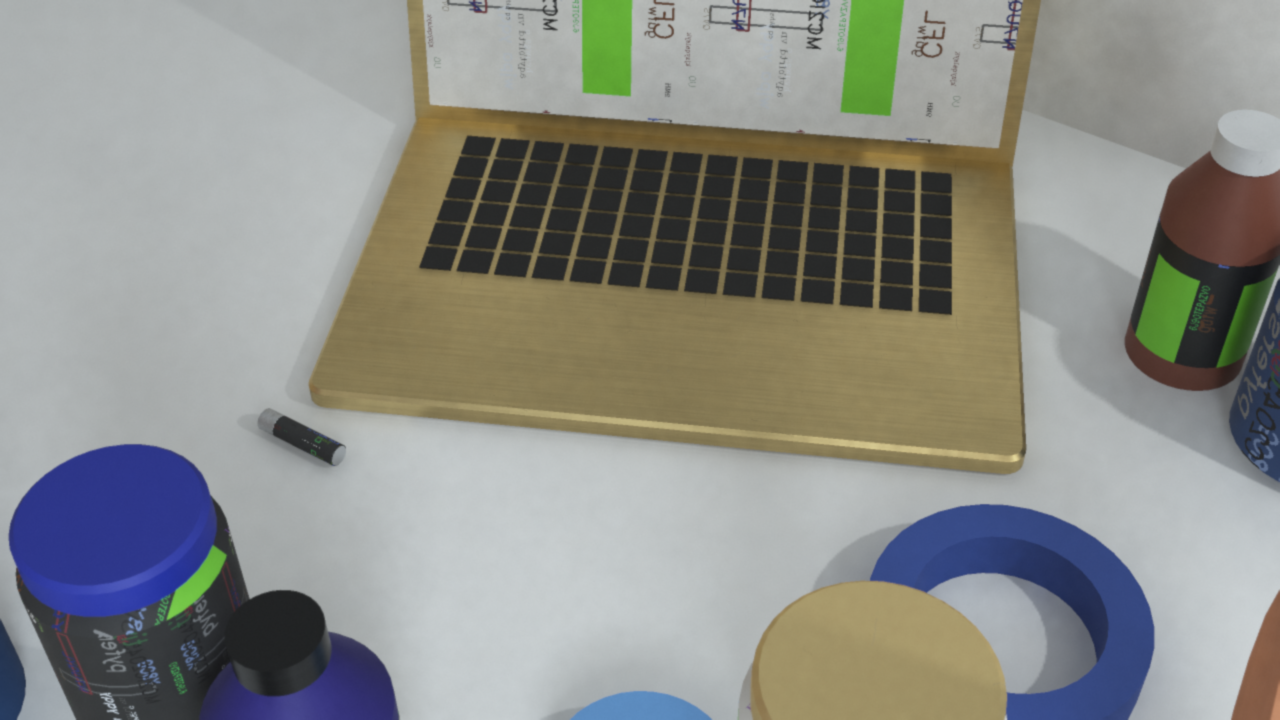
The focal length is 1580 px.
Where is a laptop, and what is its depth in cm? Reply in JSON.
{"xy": [704, 227], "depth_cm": 80.8}
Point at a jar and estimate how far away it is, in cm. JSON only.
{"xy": [128, 581], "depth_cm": 48.0}
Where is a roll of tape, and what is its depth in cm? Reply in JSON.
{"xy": [1054, 569], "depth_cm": 64.7}
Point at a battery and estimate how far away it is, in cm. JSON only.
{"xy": [301, 437], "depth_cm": 70.9}
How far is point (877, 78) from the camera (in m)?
0.829
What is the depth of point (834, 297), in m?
0.771
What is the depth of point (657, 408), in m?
0.718
